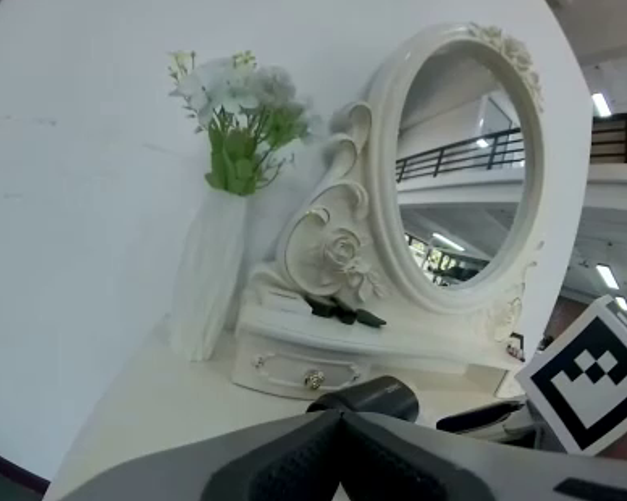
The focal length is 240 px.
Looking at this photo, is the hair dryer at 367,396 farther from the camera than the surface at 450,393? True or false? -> false
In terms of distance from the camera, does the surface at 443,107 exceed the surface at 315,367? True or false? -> true
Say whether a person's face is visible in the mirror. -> No, no face is visible in the mirror.
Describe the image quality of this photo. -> The photo is a bit soft and grainy, with wide-angle distortion.
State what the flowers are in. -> The flowers are in a tall white vase.
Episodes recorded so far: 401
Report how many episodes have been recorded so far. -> 401 episodes
